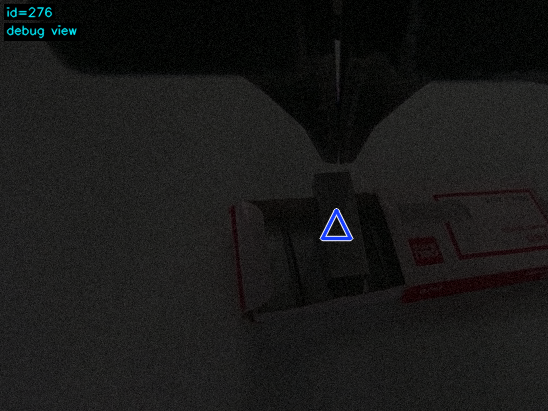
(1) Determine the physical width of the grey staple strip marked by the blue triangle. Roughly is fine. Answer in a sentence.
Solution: Edge to edge, the grey staple strip marked by the blue triangle spans 13 millimetres.
